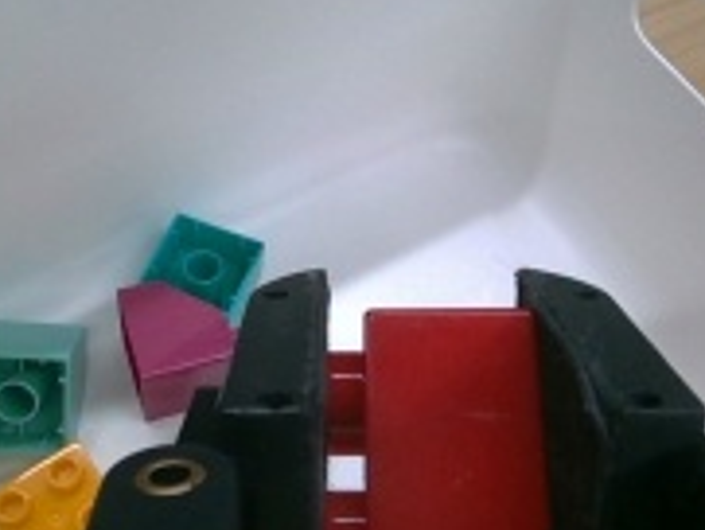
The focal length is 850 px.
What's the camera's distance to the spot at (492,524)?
9.3 centimeters, roughly.
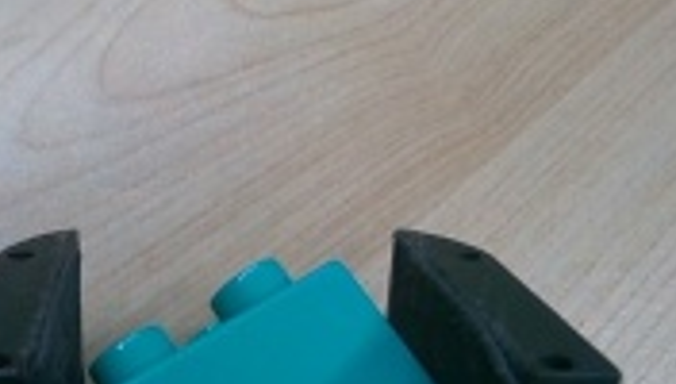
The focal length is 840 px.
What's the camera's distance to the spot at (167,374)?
7.1 centimeters, roughly.
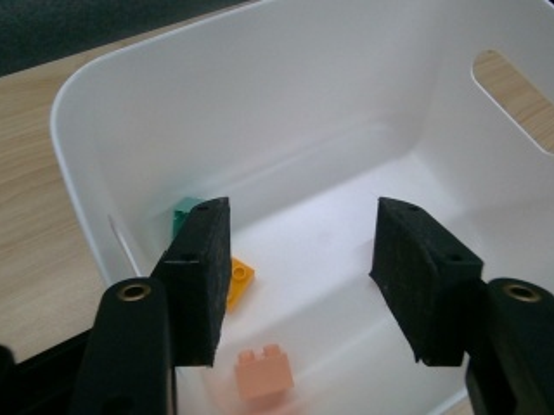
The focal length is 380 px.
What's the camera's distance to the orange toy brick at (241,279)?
25.7 centimeters, roughly.
